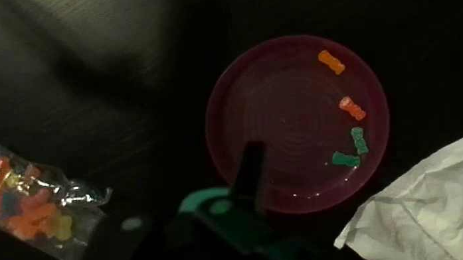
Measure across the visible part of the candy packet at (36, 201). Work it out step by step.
Real size ≈ 8.5 cm
Edge pixels: (19, 240), (52, 166)
Apparent size = √((52 − 19)² + (240 − 166)²) = 81 px
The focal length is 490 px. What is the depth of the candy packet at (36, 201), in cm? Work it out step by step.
Depth = focal length × real size ÷ apparent size = 490 × 8.5 ÷ 81 = 51.4 cm
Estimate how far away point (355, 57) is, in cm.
47.6
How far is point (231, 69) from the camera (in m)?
0.474
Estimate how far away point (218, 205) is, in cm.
11.4
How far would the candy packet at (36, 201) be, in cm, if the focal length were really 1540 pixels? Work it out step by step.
Depth = focal length × real size ÷ apparent size = 1540 × 8.5 ÷ 81 = 161.6 cm
